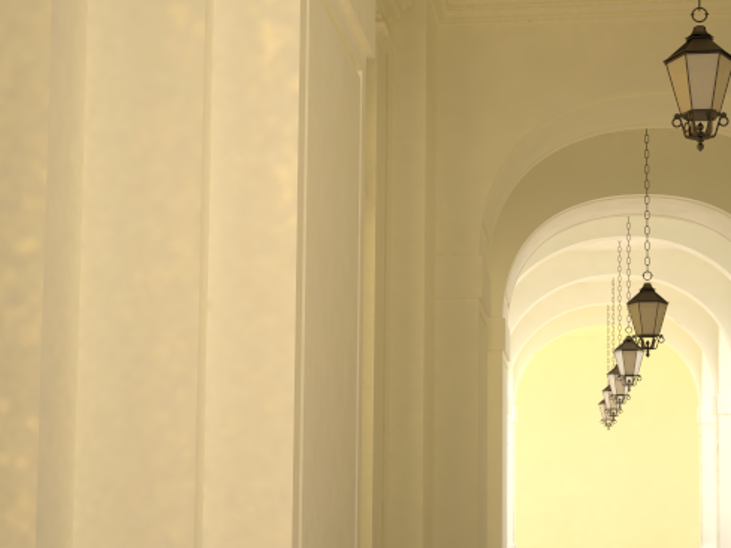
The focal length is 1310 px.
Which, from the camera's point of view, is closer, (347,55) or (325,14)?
(325,14)

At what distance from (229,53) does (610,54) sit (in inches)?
358

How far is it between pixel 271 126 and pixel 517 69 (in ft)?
29.6

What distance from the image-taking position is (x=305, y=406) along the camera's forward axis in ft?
14.7

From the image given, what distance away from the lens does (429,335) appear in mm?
12338

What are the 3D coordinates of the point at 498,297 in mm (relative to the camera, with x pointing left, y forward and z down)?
(-1764, 17346, 323)

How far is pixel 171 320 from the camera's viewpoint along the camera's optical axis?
4291mm

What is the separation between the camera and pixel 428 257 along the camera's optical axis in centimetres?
1228

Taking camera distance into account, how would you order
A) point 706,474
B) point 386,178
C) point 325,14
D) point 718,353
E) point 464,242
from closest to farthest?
point 325,14
point 386,178
point 464,242
point 718,353
point 706,474

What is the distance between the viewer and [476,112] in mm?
13156

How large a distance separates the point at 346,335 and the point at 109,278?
123 cm

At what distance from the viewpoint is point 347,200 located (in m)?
5.38

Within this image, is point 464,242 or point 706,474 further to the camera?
point 706,474

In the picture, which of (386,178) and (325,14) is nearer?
(325,14)

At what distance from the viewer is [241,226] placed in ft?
14.5

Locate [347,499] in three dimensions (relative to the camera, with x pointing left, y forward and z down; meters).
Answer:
(0.07, 5.26, 0.92)

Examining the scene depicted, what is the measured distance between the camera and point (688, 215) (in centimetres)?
1810

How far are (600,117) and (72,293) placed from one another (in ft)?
33.2

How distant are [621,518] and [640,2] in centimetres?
2732

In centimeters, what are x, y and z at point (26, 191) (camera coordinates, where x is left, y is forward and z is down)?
(105, 412, -25)

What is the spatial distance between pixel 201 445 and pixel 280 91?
121 cm

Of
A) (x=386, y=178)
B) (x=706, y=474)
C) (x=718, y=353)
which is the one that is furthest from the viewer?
(x=706, y=474)

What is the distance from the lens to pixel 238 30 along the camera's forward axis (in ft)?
14.9
